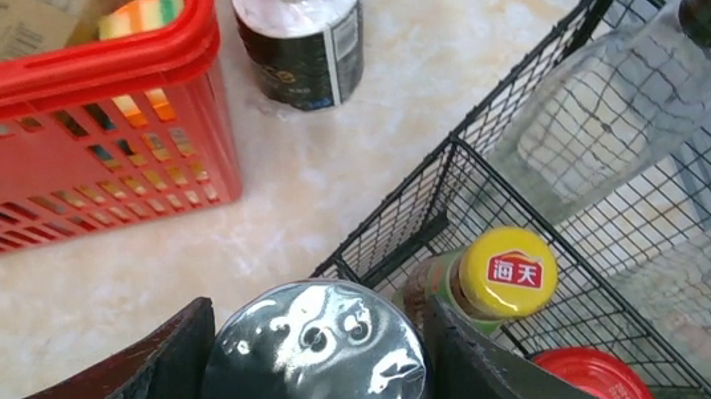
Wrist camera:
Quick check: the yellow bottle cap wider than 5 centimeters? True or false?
False
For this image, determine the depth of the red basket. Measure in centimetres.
Somewhere near 27.6 centimeters.
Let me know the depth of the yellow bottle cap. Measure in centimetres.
Somewhere near 18.3 centimeters.
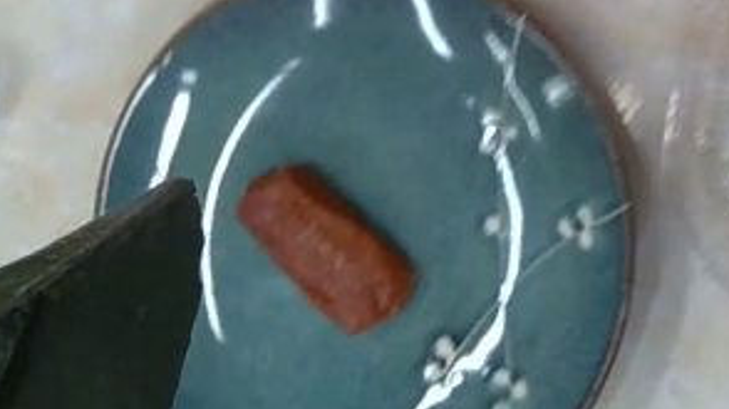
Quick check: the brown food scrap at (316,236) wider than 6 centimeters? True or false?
False
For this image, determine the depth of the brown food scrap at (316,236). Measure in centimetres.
Somewhere near 35.8 centimeters.
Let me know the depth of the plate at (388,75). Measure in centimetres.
Somewhere near 37.3 centimeters.
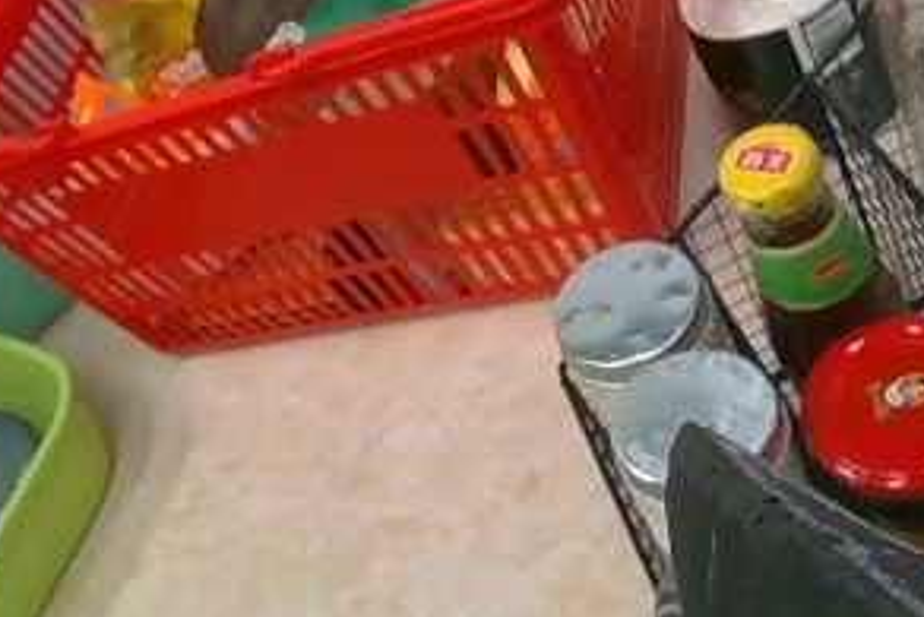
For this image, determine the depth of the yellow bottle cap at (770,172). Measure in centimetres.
Somewhere near 40.9 centimeters.
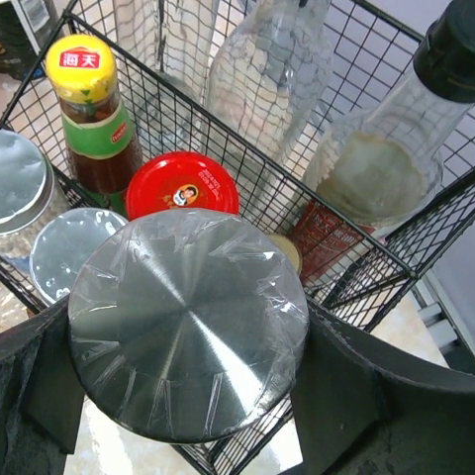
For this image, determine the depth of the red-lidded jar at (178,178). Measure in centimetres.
Somewhere near 22.7 centimeters.
